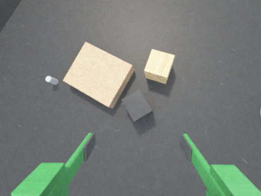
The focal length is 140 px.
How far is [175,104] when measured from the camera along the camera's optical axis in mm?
352

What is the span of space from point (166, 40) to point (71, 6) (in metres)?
0.311

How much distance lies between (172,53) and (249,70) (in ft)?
0.605

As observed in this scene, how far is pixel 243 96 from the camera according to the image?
325 millimetres

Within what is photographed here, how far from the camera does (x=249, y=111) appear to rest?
1.038 feet

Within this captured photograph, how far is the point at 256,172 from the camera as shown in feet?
0.958

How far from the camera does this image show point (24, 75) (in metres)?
0.453

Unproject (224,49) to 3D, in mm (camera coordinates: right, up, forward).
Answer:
(234, 119, 353)

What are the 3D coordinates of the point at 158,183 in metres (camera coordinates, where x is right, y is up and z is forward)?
(0.067, -0.204, 0.327)

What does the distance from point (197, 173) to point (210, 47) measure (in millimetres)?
308

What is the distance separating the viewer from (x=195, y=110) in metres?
0.340

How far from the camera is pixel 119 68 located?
36.1 centimetres

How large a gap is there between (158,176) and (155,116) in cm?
14.1

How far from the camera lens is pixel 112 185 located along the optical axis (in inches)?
13.66
